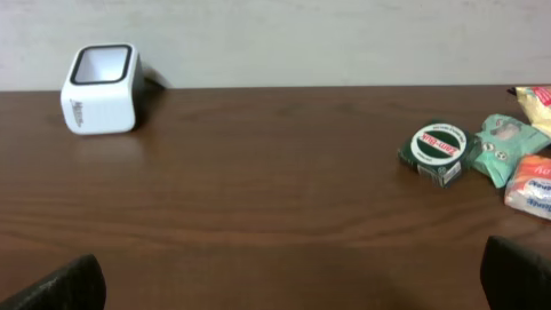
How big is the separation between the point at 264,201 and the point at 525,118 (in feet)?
1.272

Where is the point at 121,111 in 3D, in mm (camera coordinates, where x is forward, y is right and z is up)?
(471, -194, 55)

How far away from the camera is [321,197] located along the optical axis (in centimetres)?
37.4

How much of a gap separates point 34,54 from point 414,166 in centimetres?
58.8

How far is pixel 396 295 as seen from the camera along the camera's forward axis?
0.278m

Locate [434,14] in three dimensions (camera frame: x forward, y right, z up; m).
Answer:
(0.532, 0.235, 0.207)

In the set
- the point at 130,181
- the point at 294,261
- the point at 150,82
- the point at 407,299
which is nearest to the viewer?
the point at 407,299

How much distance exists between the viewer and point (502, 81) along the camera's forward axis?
22.98 inches

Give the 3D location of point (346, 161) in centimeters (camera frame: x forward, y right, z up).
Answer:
(42.5, 8.2, -0.8)

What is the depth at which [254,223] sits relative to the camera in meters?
0.345

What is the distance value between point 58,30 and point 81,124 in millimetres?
194

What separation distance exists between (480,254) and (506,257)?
0.870 ft

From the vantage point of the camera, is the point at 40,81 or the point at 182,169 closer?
the point at 182,169

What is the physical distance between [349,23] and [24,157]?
46.6 centimetres

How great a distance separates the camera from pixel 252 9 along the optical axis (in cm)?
53.8

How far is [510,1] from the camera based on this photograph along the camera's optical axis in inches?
20.48

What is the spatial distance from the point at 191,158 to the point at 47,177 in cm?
15.6

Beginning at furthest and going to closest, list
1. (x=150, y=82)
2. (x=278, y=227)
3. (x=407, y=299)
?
(x=150, y=82) → (x=278, y=227) → (x=407, y=299)

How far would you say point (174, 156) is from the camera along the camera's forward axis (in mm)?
442

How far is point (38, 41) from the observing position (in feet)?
1.881

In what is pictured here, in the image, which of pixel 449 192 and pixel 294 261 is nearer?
pixel 294 261

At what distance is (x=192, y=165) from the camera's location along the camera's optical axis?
426 mm
